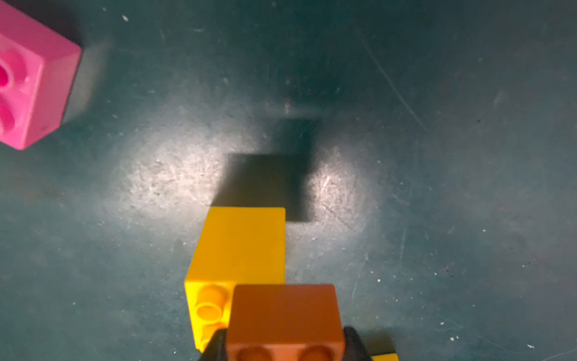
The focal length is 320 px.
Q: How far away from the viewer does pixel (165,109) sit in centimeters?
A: 10.7 cm from the camera.
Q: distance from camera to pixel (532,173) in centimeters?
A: About 12.4 cm.
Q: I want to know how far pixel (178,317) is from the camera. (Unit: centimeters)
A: That's 16.0 cm.
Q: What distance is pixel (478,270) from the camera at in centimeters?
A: About 14.8 cm from the camera.
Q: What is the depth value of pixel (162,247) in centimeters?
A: It's roughly 13.7 cm from the lens.
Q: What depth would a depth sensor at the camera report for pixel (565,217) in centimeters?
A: The camera is 13.4 cm from pixel (565,217).
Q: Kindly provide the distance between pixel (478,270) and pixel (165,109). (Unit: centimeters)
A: Best guess: 14.7 cm.
